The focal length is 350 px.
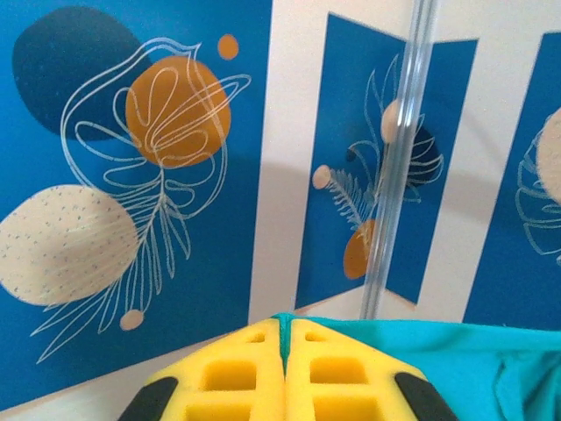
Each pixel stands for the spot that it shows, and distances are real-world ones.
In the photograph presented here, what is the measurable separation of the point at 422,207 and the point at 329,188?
0.827 feet

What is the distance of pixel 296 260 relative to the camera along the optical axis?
0.746 metres

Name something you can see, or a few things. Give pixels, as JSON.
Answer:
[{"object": "t-shirt", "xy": [465, 360]}]

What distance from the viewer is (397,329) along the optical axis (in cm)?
10.6

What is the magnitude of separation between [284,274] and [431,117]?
48.8 cm

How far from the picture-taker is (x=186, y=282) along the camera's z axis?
59.3 cm

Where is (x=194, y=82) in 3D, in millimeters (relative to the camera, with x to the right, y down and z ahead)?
(-128, -189, 508)

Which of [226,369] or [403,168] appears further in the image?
[403,168]

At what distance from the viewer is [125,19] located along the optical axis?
1.424 feet

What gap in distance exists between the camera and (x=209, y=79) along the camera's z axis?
0.522m

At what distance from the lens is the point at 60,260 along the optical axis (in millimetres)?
461

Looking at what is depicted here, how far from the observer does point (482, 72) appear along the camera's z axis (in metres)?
0.691

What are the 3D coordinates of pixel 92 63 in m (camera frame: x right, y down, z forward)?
(-0.234, -0.182, 0.424)

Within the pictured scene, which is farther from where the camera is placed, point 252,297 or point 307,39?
point 252,297

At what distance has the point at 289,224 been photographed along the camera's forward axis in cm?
70.5

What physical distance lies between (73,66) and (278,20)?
322 mm

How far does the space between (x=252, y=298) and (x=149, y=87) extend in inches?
16.98

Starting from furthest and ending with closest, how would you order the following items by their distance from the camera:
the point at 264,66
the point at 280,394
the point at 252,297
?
the point at 252,297, the point at 264,66, the point at 280,394
